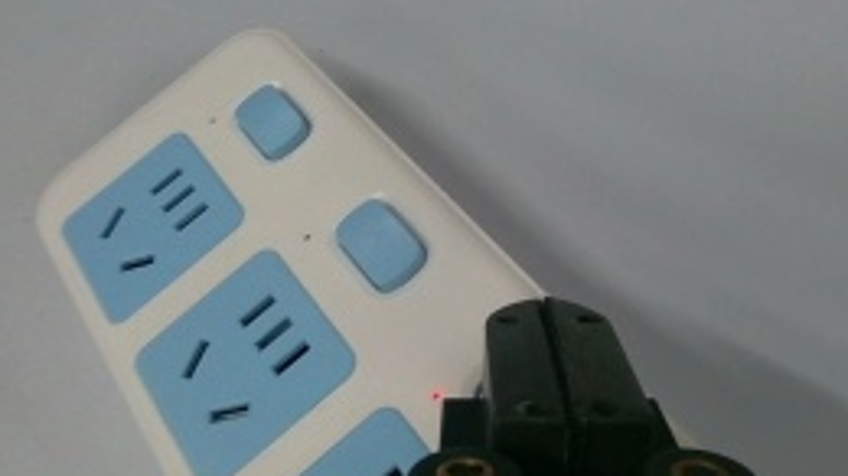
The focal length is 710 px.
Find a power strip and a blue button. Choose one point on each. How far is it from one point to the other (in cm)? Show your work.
Power strip: at (288, 282), depth ≈ 13.1 cm
Blue button: at (379, 242), depth ≈ 12.9 cm
Gap in the image plane ≈ 1.9 cm
Depth gap = 13.1 − 12.9 = 0.2 cm
Distance = √(gap in the image plane² + depth gap²) = √(1.9² + 0.2²) = 1.9 cm
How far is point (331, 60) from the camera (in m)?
0.191
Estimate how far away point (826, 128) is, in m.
0.147
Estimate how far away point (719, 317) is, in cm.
13.7
